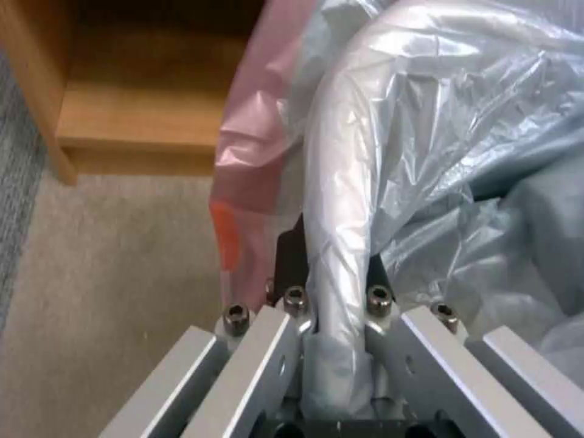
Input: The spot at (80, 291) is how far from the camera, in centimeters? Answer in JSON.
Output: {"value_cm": 34.7}
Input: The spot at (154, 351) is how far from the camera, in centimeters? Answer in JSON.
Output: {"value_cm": 34.5}
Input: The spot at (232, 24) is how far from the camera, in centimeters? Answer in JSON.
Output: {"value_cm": 51.8}
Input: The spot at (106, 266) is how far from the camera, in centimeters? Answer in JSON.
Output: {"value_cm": 36.6}
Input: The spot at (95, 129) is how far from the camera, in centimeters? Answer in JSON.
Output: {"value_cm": 35.3}
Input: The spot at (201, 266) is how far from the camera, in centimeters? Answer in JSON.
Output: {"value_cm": 40.1}
